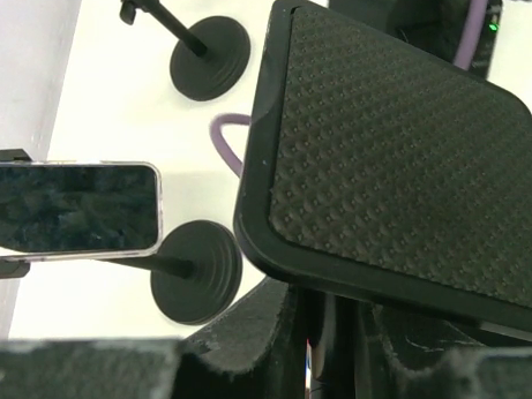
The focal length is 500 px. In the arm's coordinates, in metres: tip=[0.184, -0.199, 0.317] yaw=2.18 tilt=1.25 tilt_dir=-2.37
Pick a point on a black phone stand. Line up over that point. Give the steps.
Black phone stand: pixel (195, 263)
Where the gripper would land: (492, 316)
Error right in the picture: about -0.295 m
Error up in the picture: about 0.063 m
Picture right, in the arm's axes = (cos(yaw), sin(yaw)) = (cos(2.18), sin(2.18)) = (-0.572, 0.820)
Picture up, in the arm's axes = (-sin(yaw), cos(yaw)) = (-0.820, -0.572)
Move = error right * picture right + error up * picture up = -0.295 * (-0.572, 0.820) + 0.063 * (-0.820, -0.572) = (0.117, -0.278) m
Target = tip + move = (0.184, -0.199) + (0.117, -0.278) = (0.301, -0.477) m
Distance to move = sqrt(0.117^2 + (-0.278)^2) = 0.302 m
Lined up before moving (within 0.02 m)? 0.302 >= 0.02, so no
